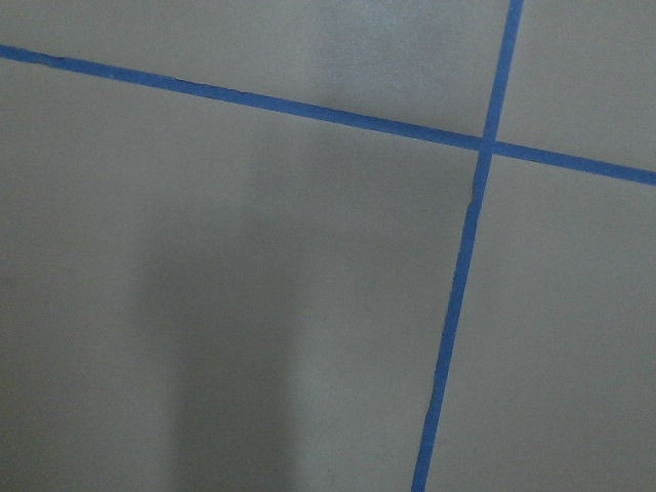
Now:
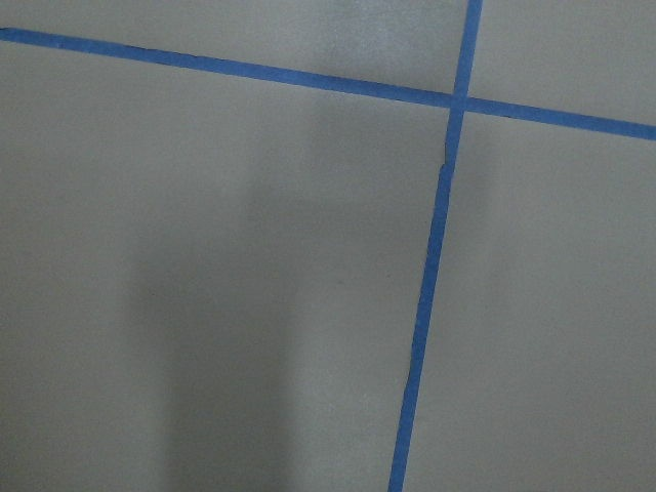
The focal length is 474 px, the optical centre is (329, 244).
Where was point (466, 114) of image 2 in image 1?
[494, 156]
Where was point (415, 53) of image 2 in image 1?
[449, 98]
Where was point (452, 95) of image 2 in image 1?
[481, 139]
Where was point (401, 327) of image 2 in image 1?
[425, 354]
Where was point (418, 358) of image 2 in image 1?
[440, 384]
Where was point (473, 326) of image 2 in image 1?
[493, 356]
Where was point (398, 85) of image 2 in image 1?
[431, 127]
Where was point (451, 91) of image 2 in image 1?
[481, 135]
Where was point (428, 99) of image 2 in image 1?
[460, 141]
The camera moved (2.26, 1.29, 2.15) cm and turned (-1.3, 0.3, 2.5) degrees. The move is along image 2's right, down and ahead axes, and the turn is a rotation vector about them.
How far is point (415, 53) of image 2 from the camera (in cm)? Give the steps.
Match in image 1: (449, 98)
Lens distortion: small
Without the rotation = (449, 98) rotated by (1.3, -0.3, -2.5) degrees = (440, 81)
Disparity in y = 81 - 53 = 28 px
Pixels from centre = 81 - 244 = -163 px
Depth = (focal length · move down - pixels from centre · move ahead) / disparity = (474 · 1.29 - (-163) · 2.15) / 28 = (611.46 - (-350.45)) / 28 = 961.91 / 28 = 34.4 cm
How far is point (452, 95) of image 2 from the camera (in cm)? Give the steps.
Match in image 1: (481, 139)
Lens distortion: small
Without the rotation = (481, 139) rotated by (1.3, -0.3, -2.5) degrees = (474, 121)
Disparity in y = 121 - 95 = 26 px
Pixels from centre = 121 - 244 = -123 px
Depth = (focal length · move down - pixels from centre · move ahead) / disparity = (474 · 1.29 - (-123) · 2.15) / 26 = (611.46 - (-264.45)) / 26 = 875.91 / 26 = 33.7 cm
